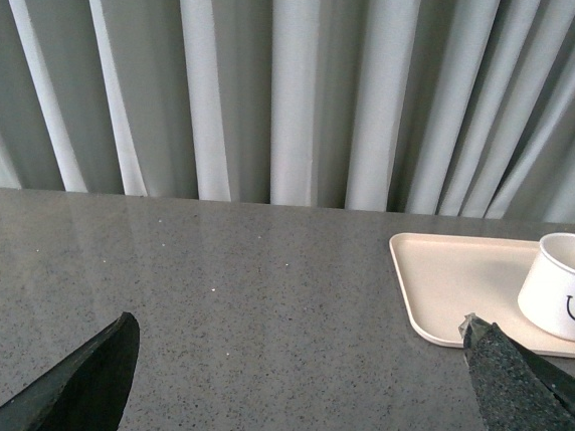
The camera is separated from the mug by 0.394 m.
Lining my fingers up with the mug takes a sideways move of 0.279 m right.
